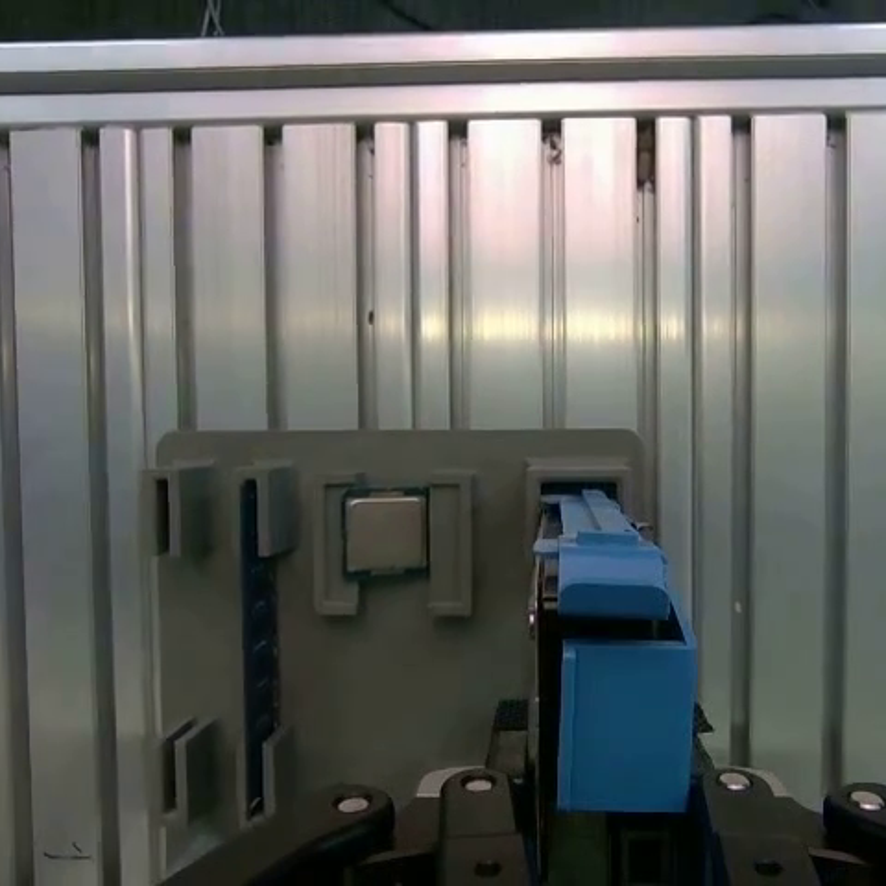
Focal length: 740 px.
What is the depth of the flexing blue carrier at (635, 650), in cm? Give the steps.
Real size: about 2.1 cm
Opposite edges: (561, 657), (694, 646)
Size in the image = sqrt((694 - 561)^2 + (657 - 646)^2) = 133 px
Depth = focal length * real size / size in the image = 740 * 2.1 / 133 = 11.7 cm
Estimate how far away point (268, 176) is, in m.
0.317
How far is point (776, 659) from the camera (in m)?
0.315
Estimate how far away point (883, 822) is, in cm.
10.5
